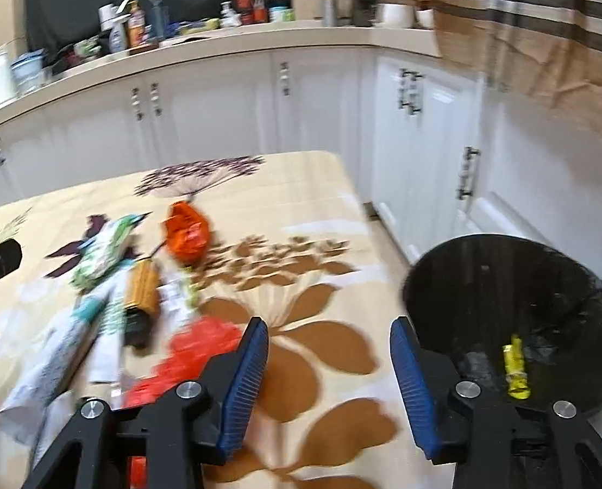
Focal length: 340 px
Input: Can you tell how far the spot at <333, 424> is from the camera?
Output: 15.5cm
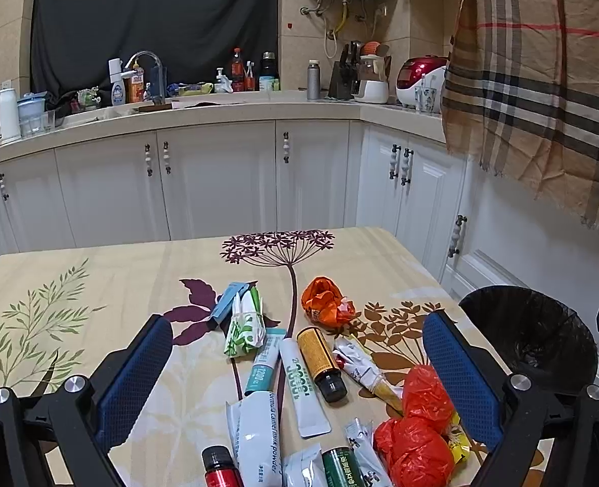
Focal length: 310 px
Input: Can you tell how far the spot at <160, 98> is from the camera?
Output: 128.5cm
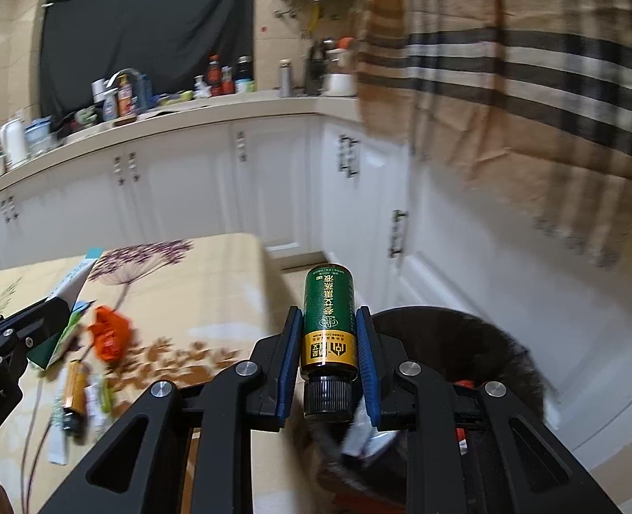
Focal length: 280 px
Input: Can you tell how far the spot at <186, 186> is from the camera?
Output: 101.2cm
